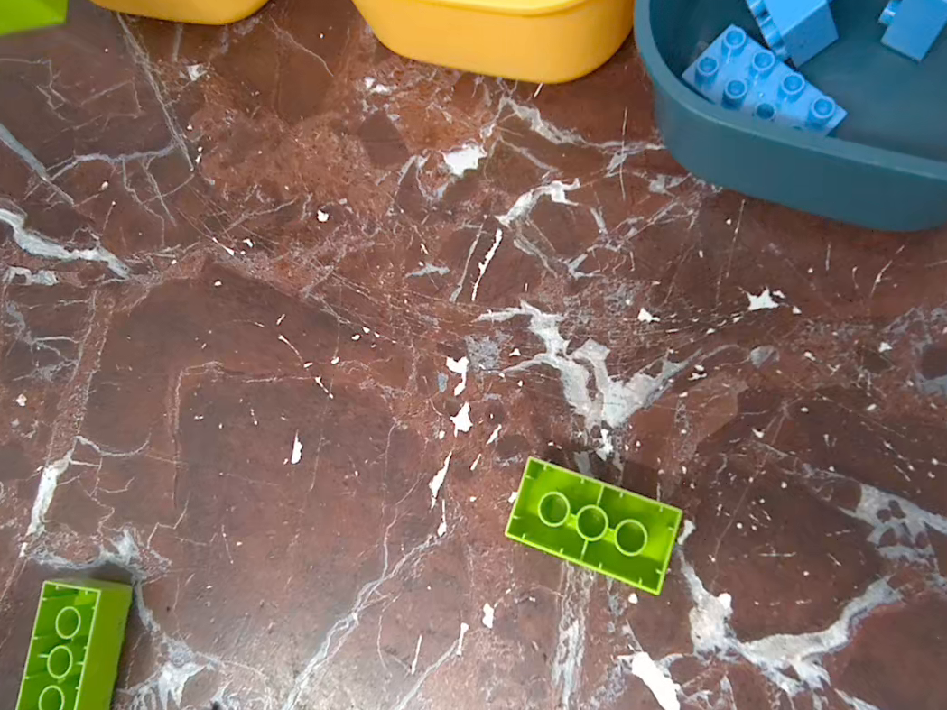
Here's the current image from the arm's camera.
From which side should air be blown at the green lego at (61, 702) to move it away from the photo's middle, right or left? Right.
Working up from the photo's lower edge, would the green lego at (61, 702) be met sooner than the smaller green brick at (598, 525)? Yes.
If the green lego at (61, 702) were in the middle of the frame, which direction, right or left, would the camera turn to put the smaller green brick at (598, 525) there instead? Right.
